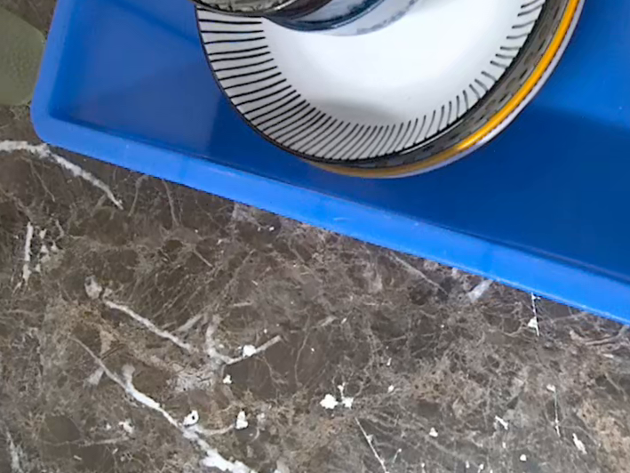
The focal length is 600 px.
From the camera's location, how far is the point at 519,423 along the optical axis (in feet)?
0.937

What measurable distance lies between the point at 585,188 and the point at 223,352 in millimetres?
244

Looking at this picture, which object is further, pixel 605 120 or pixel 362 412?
pixel 362 412

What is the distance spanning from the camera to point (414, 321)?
1.079ft

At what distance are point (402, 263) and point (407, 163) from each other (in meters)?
0.073

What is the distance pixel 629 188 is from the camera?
256 mm

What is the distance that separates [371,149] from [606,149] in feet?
0.370

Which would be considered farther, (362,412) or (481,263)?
(362,412)

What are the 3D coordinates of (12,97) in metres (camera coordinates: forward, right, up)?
(0.534, -0.200, 0.092)

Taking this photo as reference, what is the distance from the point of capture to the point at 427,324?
324 millimetres

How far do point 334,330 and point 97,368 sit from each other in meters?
0.190

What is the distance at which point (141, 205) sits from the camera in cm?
46.3

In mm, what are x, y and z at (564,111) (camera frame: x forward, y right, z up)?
(280, 122, 60)

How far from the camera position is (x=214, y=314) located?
41.6cm

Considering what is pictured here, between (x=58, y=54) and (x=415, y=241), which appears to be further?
(x=58, y=54)

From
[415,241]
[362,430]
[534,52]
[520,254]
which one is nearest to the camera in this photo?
[520,254]

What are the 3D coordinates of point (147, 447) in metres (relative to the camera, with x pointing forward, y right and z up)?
(0.438, -0.099, -0.128)

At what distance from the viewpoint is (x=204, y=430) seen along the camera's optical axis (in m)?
0.410

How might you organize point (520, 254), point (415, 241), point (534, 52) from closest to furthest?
point (520, 254), point (415, 241), point (534, 52)

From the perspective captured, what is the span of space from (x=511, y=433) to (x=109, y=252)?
306 mm

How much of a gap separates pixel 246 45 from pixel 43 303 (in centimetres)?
26.0

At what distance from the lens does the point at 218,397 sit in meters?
0.407

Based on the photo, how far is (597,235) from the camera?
26.3 cm
